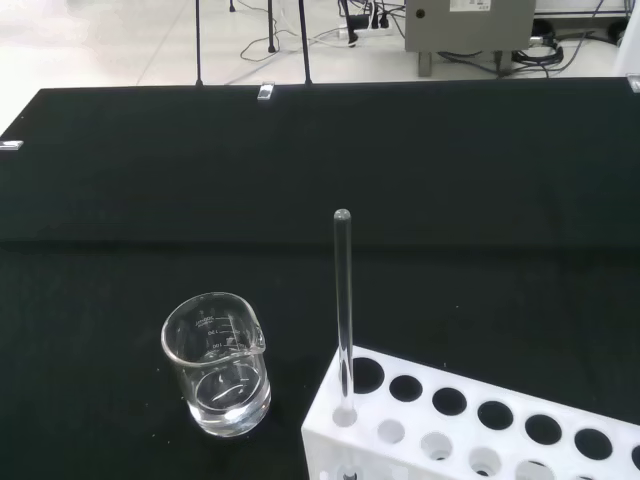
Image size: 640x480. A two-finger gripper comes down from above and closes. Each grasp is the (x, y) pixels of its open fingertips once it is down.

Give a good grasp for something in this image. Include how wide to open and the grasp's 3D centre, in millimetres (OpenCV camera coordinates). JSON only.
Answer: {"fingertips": [[155, 373], [274, 332]], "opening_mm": 90, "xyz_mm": [-79, 83, 453]}

